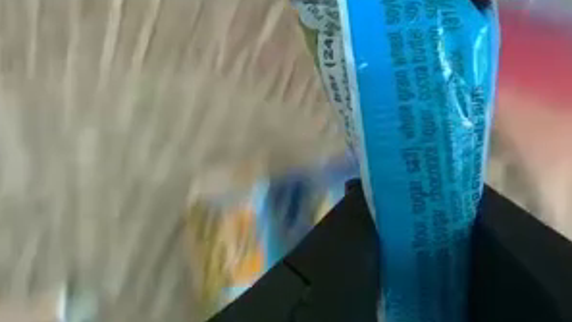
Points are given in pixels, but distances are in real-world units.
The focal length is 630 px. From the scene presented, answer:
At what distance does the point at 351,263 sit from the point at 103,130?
0.207 meters

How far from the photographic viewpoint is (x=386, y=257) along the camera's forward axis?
0.088m

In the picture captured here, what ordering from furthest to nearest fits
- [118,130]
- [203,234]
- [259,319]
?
1. [118,130]
2. [203,234]
3. [259,319]

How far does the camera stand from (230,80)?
0.274 meters

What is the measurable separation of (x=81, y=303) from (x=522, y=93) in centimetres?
21.0

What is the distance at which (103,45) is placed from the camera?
275 mm

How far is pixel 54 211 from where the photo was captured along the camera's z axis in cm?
25.4

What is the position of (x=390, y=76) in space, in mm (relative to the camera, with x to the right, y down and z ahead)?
(14, -11, 82)

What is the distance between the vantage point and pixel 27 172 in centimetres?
25.8

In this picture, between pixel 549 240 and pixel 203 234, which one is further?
pixel 203 234

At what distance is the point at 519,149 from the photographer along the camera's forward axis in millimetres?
282

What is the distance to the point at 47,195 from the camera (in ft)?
0.839

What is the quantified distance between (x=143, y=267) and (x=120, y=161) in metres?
0.043

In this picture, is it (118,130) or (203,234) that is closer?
(203,234)

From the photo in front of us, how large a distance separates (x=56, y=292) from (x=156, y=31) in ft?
0.366

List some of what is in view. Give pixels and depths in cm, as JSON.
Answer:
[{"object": "blue stretch", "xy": [426, 178], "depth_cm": 8.5}]

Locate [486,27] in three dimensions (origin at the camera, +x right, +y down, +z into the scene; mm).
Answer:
(27, -18, 82)

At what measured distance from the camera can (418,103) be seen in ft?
0.271
